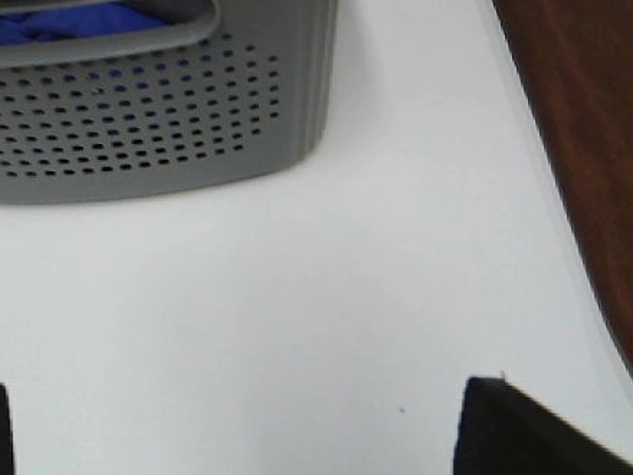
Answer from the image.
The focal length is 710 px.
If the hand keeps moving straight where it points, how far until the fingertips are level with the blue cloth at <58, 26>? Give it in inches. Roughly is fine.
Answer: 9 inches
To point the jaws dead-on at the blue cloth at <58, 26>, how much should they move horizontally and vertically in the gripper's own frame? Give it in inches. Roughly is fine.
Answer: 3 inches left, 2 inches up
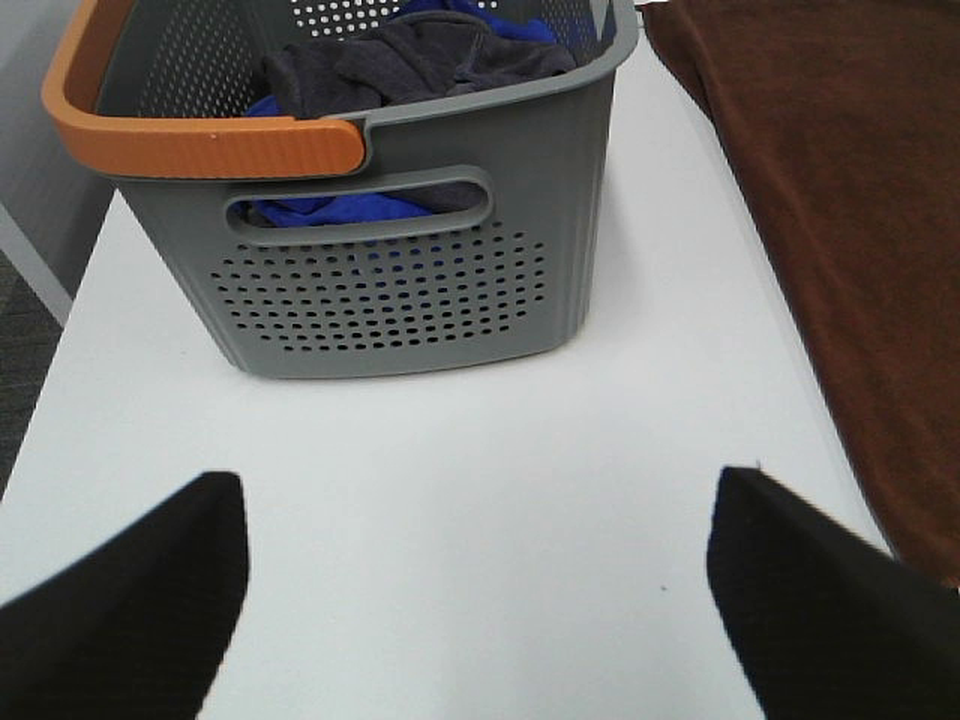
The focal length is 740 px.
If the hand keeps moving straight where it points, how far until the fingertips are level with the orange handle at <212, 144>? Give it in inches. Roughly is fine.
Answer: 8 inches
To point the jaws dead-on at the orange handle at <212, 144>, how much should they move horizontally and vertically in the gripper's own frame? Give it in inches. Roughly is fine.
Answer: 4 inches left, 1 inch up
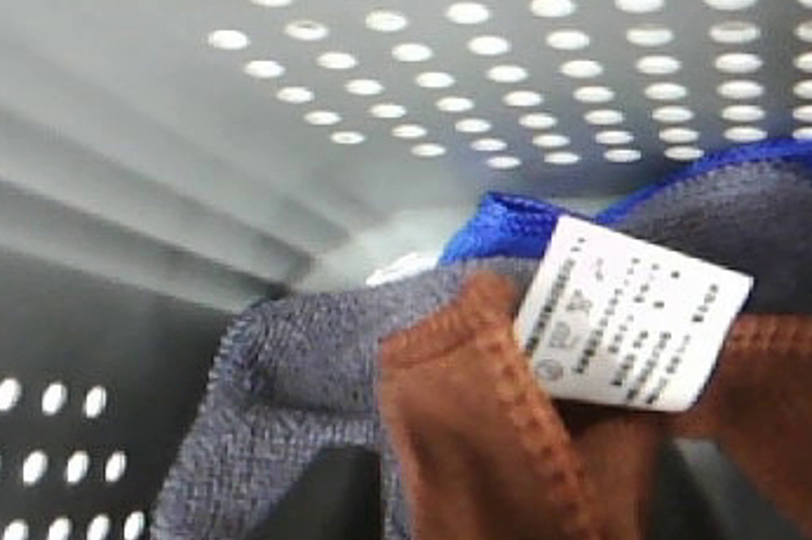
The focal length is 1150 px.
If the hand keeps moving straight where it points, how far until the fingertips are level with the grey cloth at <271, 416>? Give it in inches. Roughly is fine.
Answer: 2 inches
